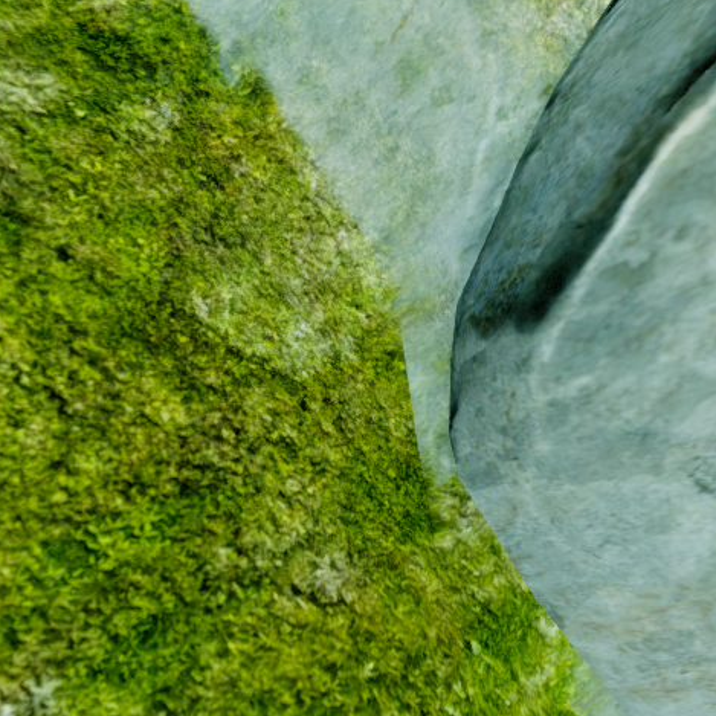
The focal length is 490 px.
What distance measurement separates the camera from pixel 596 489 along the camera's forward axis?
867mm

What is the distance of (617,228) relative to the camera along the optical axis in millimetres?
707

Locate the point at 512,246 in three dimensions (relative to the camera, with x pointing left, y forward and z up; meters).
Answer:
(-0.30, 0.91, 0.22)

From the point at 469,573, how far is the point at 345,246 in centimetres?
74

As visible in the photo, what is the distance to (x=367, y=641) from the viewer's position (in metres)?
0.88

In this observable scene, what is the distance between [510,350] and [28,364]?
2.51 ft

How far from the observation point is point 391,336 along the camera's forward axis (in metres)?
1.12

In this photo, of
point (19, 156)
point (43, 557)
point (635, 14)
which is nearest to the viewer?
point (43, 557)

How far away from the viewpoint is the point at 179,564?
0.79 metres

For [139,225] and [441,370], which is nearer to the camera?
[139,225]

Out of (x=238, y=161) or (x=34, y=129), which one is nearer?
(x=34, y=129)

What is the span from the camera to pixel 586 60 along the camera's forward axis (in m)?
0.93

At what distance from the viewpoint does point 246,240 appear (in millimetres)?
982

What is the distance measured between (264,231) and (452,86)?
51 cm

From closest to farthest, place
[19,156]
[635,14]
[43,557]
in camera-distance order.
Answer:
1. [43,557]
2. [19,156]
3. [635,14]

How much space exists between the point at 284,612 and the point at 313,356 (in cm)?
44

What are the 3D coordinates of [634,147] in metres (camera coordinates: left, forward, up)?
(-0.42, 0.68, 0.32)

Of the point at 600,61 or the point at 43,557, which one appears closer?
the point at 43,557

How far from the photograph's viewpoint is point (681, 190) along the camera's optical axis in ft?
2.15

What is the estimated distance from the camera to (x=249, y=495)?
853 millimetres

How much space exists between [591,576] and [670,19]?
3.37ft

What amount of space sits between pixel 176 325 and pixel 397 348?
479mm

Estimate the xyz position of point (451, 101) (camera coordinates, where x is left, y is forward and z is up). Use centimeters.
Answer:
(-20, 100, 56)
